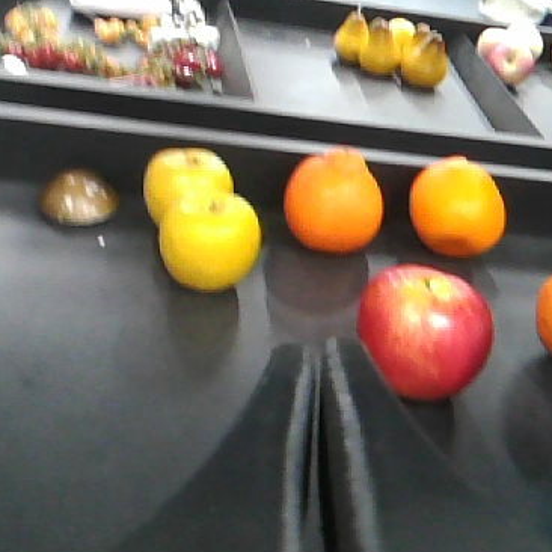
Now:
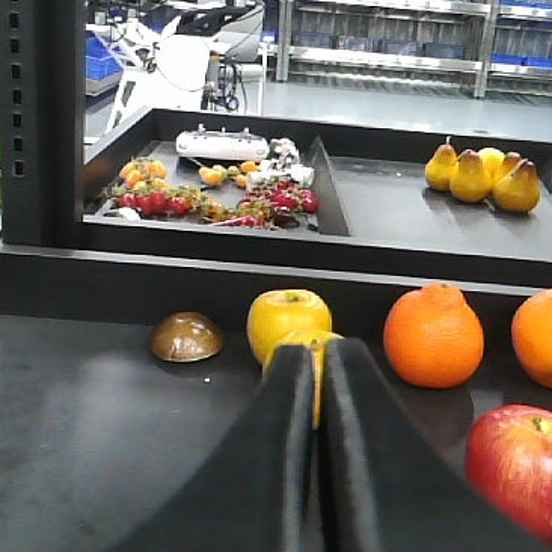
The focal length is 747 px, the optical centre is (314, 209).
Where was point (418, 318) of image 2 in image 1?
[320, 185]
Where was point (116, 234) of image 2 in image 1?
[0, 88]
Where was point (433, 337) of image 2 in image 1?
[334, 203]
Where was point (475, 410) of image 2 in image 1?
[370, 272]
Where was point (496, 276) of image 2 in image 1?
[398, 146]
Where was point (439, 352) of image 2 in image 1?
[339, 218]
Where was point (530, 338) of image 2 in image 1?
[426, 207]
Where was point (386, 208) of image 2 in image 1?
[293, 78]
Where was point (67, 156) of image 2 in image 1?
out of view
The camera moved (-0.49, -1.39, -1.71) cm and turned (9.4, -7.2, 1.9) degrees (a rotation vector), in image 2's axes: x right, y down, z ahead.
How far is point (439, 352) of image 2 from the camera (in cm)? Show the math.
In image 1: (339, 218)
Lens distortion: small
With the camera's turn undone = (339, 218) rotated by (-9.4, 7.2, -1.9) degrees = (438, 341)
Disparity in y = 341 - 352 = -11 px
Pixels from centre = 341 - 209 = 132 px
Depth = (focal length * move down - pixels from centre * move ahead) / disparity = (747 * (-1.39) - 132 * (-1.71)) / (-11) = (-1038.33 - (-225.72)) / (-11) = -812.61 / (-11) = 73.9 cm
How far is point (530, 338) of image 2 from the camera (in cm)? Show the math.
In image 1: (426, 207)
Lens distortion: small
With the camera's turn undone = (426, 207) rotated by (-9.4, 7.2, -1.9) degrees = (529, 327)
Disparity in y = 327 - 338 = -11 px
Pixels from centre = 327 - 209 = 118 px
Depth = (focal length * move down - pixels from centre * move ahead) / disparity = (747 * (-1.39) - 118 * (-1.71)) / (-11) = (-1038.33 - (-201.78)) / (-11) = -836.55 / (-11) = 76.0 cm
